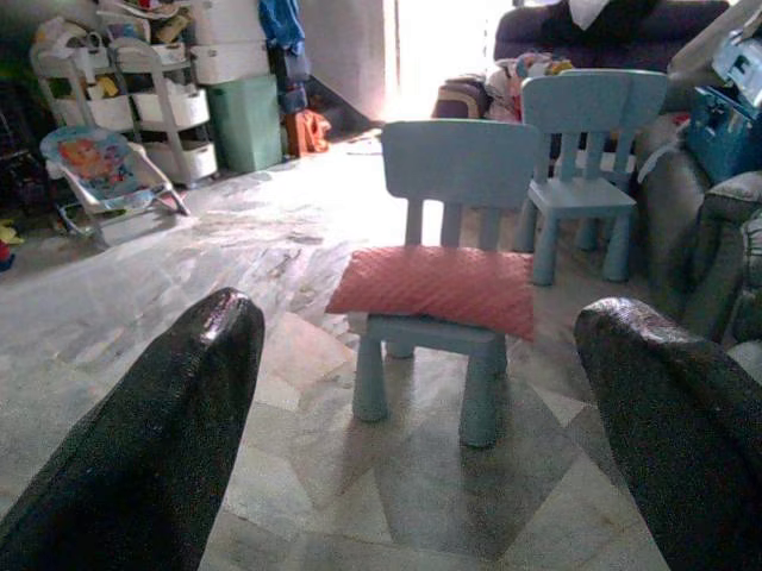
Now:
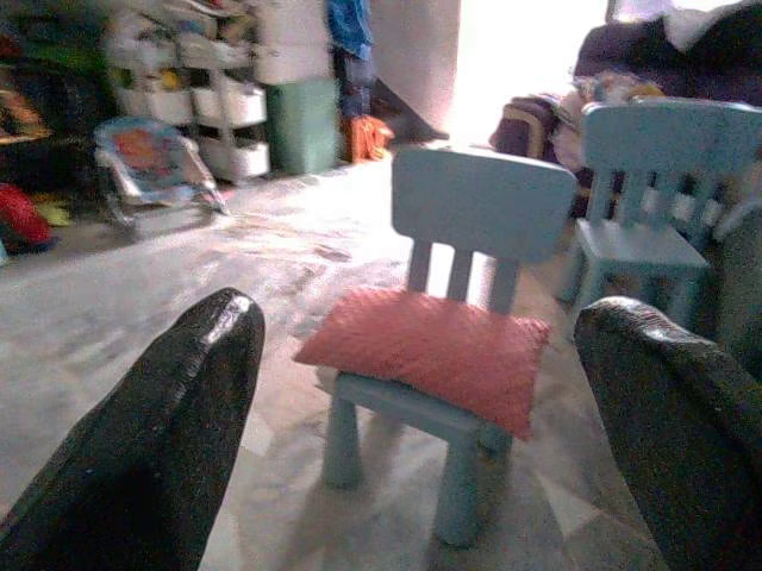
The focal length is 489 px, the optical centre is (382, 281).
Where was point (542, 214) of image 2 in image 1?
[517, 164]
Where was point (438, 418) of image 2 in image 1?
[460, 337]
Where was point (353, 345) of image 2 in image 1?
[378, 290]
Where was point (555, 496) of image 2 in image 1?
[549, 399]
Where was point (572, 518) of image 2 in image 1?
[566, 412]
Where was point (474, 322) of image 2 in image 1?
[474, 259]
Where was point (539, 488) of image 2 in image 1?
[536, 395]
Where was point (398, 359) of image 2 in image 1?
[419, 295]
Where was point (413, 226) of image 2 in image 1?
[408, 187]
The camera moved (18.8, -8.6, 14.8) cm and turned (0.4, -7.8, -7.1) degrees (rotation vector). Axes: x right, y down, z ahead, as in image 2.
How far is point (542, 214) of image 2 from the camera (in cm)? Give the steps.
Same point in image 1: (517, 164)
Lens distortion: small
Corrected for the turn = (517, 164) rotated by (-0.4, 7.8, 7.1) degrees = (606, 184)
Parallax in x = 606 - 542 = 64 px
Pixels from centre = 606 - 382 = 224 px
Depth = (focal length · move right - pixels from centre · move ahead) / parallax = (489 · 18.8 - 224 · 14.8) / 64 = (9193.2 - 3315.2) / 64 = 5878 / 64 = 91.8 cm
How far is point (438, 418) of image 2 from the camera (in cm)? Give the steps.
Same point in image 1: (460, 337)
Lens distortion: small
Corrected for the turn = (460, 337) rotated by (-0.4, 7.8, 7.1) degrees = (522, 356)
Parallax in x = 522 - 438 = 84 px
Pixels from centre = 522 - 382 = 140 px
Depth = (focal length · move right - pixels from centre · move ahead) / parallax = (489 · 18.8 - 140 · 14.8) / 84 = (9193.2 - 2072) / 84 = 7121.2 / 84 = 84.8 cm
